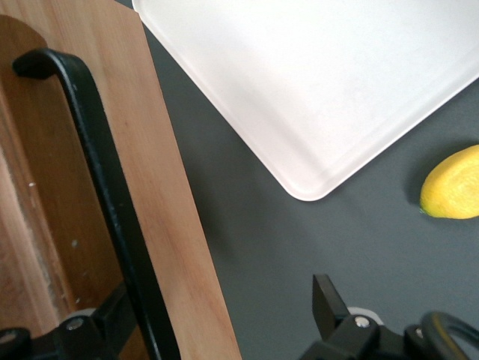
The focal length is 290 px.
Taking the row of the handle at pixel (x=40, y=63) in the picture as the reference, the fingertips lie below it.
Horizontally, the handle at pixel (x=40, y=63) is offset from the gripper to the left.
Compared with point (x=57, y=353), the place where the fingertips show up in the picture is higher.
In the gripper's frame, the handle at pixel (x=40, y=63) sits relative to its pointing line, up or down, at 4.1 inches up.
